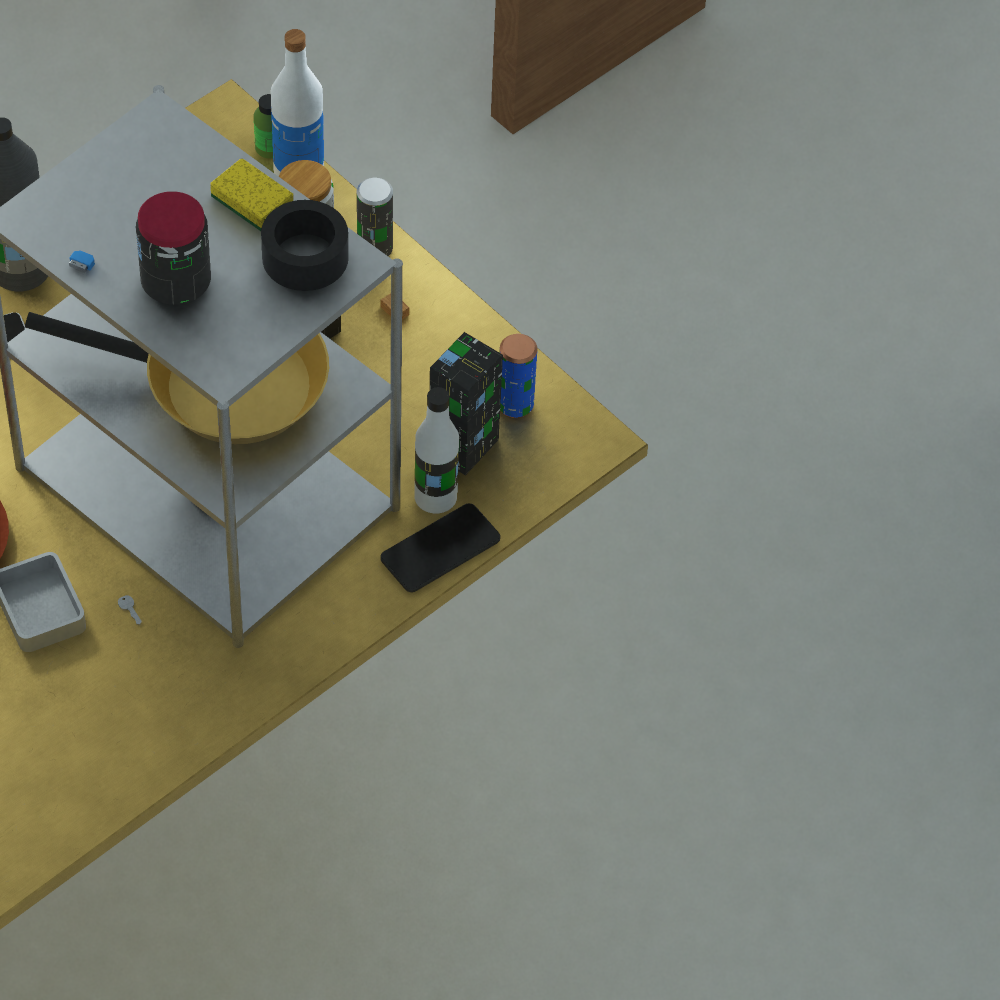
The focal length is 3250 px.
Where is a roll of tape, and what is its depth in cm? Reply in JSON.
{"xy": [301, 224], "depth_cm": 411.4}
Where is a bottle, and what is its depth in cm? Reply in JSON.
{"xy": [296, 108], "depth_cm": 471.8}
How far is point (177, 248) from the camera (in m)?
3.97
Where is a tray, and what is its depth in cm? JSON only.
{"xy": [40, 602], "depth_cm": 442.9}
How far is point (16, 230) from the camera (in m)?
4.12
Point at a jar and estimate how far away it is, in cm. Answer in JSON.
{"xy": [173, 248], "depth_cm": 397.0}
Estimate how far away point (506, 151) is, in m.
6.13
